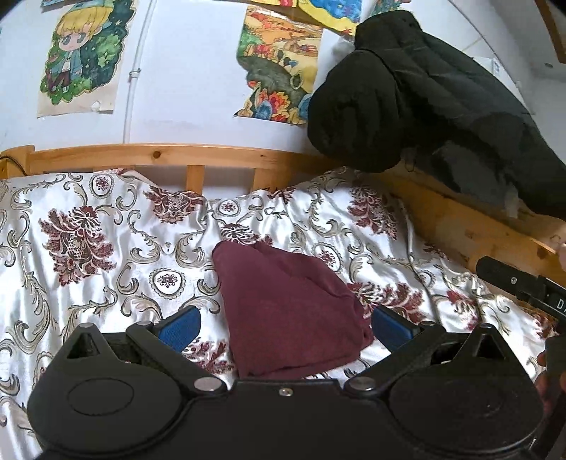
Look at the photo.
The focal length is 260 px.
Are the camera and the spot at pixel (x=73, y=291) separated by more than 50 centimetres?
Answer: No
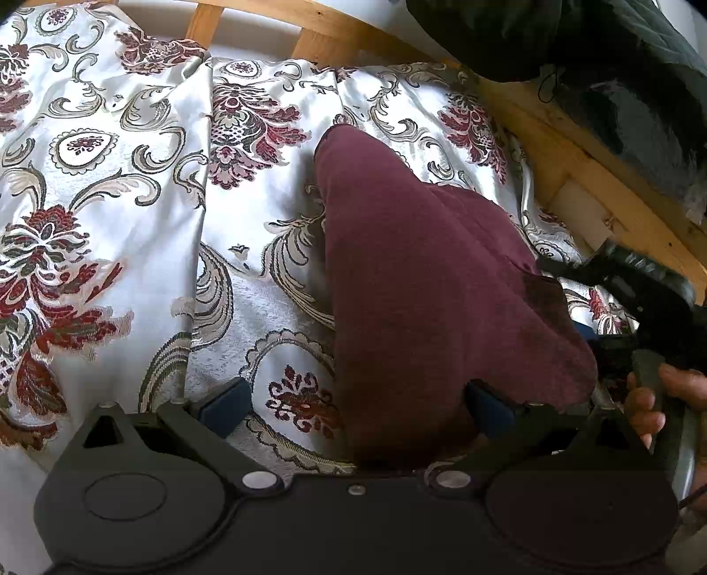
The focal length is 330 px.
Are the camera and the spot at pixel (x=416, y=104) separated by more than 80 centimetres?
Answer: No
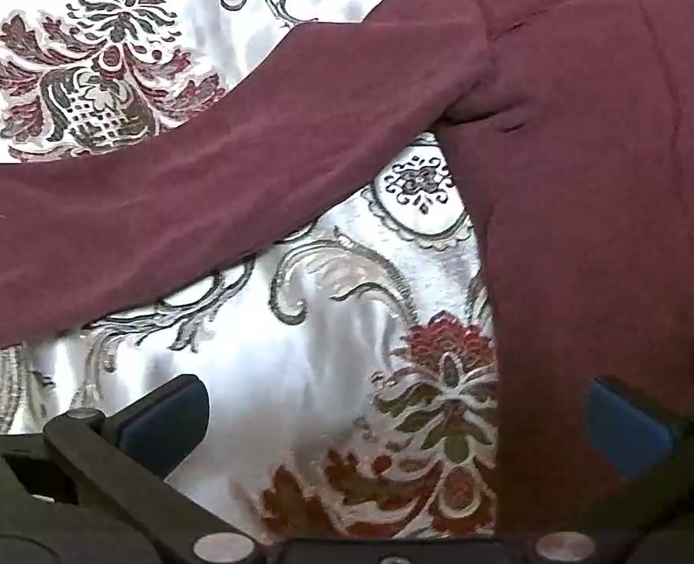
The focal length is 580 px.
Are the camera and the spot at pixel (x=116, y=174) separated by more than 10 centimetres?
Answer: Yes
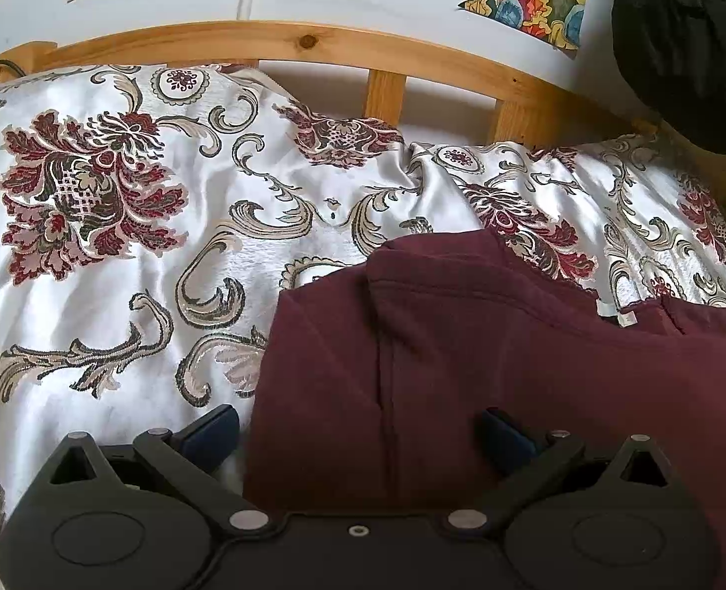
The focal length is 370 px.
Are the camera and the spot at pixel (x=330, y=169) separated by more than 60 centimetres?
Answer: No
